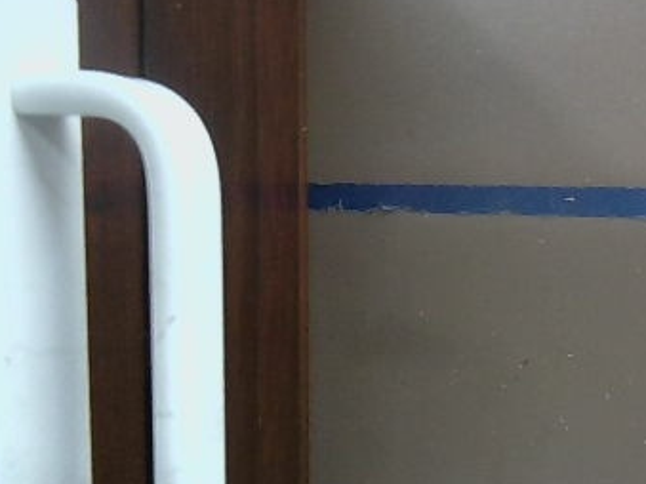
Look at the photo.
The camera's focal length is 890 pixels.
Q: Could you figure out which of the spot at pixel column 387, row 460 and the spot at pixel column 54, row 279 is farther away?
[A] the spot at pixel column 387, row 460 [B] the spot at pixel column 54, row 279
A: [A]
Q: Quick one: the spot at pixel column 401, row 227 nearer the lens than the spot at pixel column 210, row 364?
[A] Yes [B] No
A: [B]
Q: Can you tell if the spot at pixel column 35, row 361 is closer to the camera than the spot at pixel column 307, row 4?
[A] Yes [B] No
A: [A]
Q: What is the distance between the spot at pixel column 387, row 460 and the spot at pixel column 54, row 279, measured point to point?
[A] 9.6cm [B] 18.1cm
A: [B]
